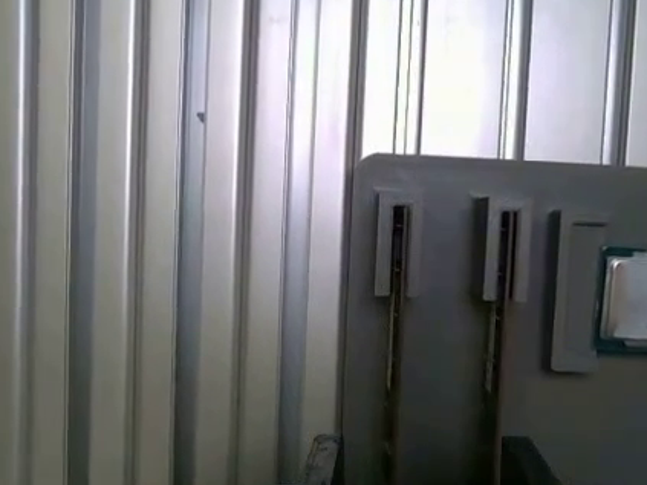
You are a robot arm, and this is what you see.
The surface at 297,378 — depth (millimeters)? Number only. 229
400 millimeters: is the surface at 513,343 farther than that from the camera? No
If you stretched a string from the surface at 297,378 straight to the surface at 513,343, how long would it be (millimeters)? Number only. 81
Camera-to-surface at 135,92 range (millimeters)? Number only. 230
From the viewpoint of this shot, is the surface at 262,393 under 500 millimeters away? Yes
